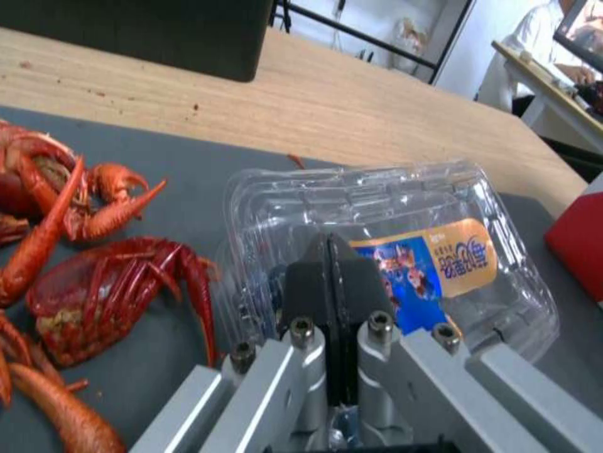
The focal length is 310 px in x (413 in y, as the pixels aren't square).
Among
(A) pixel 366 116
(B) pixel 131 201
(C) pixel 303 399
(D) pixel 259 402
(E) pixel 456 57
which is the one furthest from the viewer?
(E) pixel 456 57

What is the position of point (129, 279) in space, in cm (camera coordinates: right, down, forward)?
(-6.8, 1.5, 12.2)

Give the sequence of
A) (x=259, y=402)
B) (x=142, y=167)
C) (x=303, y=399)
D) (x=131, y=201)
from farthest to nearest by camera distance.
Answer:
(x=142, y=167) → (x=131, y=201) → (x=303, y=399) → (x=259, y=402)

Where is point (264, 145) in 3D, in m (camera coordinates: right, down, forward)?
(-0.030, -0.053, 0.259)

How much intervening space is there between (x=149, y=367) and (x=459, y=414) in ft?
0.389

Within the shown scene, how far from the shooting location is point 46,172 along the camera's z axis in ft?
0.458

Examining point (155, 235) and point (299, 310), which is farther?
point (155, 235)

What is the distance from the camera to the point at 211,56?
11.06 inches

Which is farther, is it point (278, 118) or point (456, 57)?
point (456, 57)

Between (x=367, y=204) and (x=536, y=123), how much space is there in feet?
4.564

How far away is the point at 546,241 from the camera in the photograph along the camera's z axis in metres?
0.335

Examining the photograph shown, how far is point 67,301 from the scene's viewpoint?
0.109 m

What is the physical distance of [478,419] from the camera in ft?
0.207

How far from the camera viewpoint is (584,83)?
4.205 ft

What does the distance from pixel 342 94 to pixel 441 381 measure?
0.341 m

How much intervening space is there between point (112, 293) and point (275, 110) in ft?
0.711

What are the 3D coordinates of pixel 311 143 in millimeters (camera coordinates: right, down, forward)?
(11, -60, 286)

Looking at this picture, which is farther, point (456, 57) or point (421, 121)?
point (456, 57)

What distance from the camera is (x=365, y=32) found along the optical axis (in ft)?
9.052

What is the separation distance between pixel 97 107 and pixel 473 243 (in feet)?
0.888

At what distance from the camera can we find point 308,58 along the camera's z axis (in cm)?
40.9

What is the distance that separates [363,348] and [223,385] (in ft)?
0.140

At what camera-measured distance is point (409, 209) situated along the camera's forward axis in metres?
0.220
